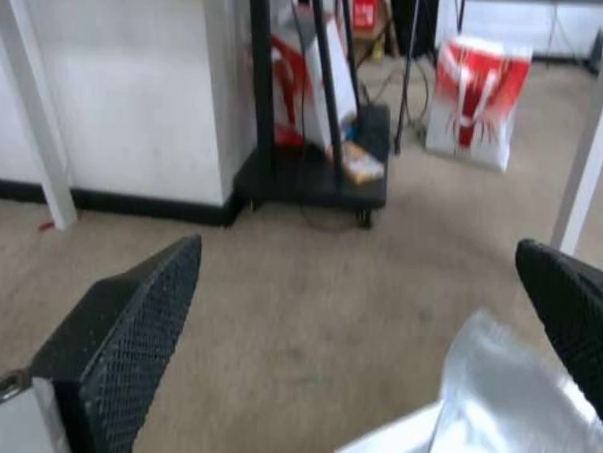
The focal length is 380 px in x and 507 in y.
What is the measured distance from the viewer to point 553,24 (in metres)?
2.338

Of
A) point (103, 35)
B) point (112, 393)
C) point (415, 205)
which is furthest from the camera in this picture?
point (415, 205)

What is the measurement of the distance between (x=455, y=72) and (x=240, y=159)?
28.79 inches

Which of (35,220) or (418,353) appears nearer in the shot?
(418,353)

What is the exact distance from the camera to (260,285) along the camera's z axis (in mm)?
848

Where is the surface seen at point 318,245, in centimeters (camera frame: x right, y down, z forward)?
(4.3, 3.7, 94.9)

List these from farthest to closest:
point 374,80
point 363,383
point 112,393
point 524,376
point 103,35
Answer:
1. point 374,80
2. point 103,35
3. point 363,383
4. point 524,376
5. point 112,393

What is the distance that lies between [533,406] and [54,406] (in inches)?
12.87

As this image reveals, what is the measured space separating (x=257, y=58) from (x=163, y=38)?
0.216 metres

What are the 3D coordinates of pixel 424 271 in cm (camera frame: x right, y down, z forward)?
(28.6, 8.0, 87.1)

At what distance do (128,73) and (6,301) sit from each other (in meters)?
0.448

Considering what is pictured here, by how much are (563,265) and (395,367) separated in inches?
24.26

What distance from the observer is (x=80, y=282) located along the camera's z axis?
86.7cm

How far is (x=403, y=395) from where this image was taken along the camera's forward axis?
24.86 inches

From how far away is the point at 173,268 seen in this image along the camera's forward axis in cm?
9.7

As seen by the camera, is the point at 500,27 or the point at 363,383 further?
the point at 500,27

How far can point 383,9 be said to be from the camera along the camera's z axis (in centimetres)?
246.1

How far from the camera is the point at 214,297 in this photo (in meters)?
0.821

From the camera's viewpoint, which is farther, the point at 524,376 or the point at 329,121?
the point at 329,121

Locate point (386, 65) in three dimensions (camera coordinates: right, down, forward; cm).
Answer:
(50.1, -70.5, 221.4)

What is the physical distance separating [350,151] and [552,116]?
1.170m

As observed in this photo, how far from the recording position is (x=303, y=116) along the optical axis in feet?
3.626

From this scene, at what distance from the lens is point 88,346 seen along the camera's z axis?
0.237 feet
